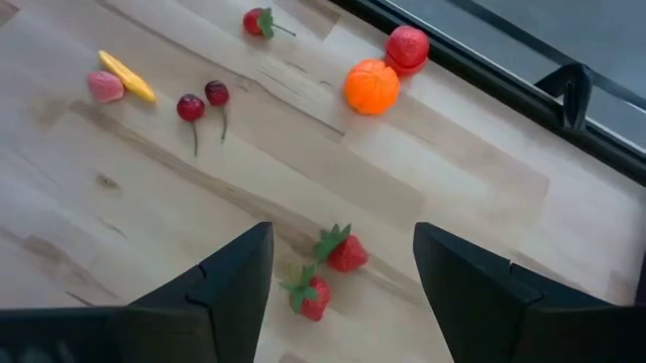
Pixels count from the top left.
The off-center distance of the red strawberry at x=258, y=19 from the gripper centerline is 71 mm left.
Measured from the fingertips, the green leafy cap at x=333, y=237 is 163 mm away.
In this image, the orange fruit at x=370, y=87 sits on the gripper's right.
The approach-axis offset between the TCP and the orange fruit at x=370, y=87 is 211 mm.
